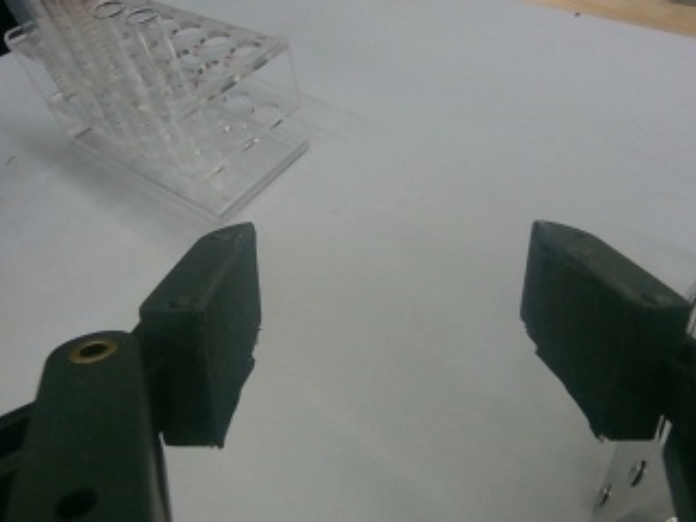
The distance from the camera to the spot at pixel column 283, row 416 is 19.7 cm.
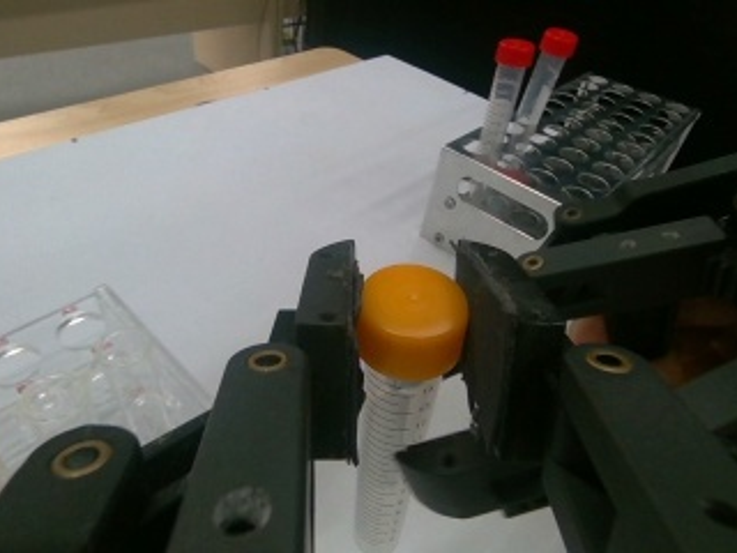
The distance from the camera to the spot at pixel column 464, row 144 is 32.9 cm.
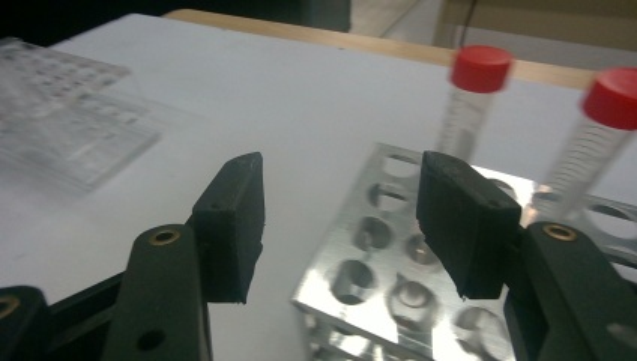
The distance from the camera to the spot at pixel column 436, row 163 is 9.4 cm.
